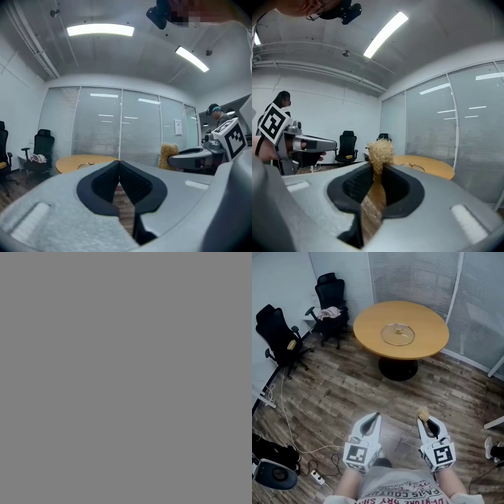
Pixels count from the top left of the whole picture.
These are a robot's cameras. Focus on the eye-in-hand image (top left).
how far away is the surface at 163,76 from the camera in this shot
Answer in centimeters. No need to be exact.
roughly 236 cm
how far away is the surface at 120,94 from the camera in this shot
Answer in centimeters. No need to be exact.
roughly 187 cm
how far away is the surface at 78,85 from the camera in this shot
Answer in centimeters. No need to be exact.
roughly 163 cm
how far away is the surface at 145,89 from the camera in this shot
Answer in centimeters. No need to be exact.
roughly 208 cm
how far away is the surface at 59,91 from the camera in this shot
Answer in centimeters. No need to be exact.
roughly 149 cm
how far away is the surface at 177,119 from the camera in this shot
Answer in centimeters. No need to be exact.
roughly 219 cm
